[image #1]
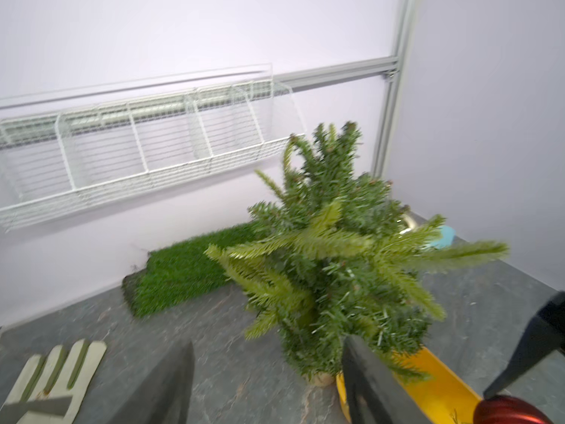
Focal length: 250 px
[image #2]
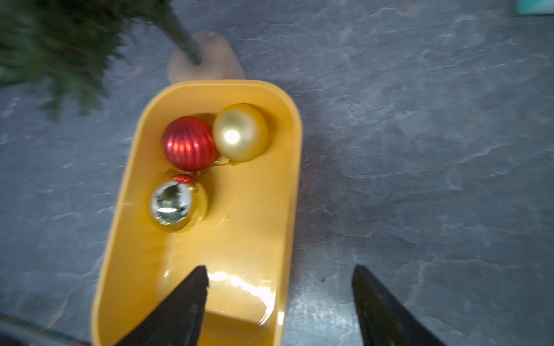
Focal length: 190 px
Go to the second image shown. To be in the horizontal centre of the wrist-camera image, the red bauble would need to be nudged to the right.
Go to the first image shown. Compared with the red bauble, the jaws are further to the left in the image.
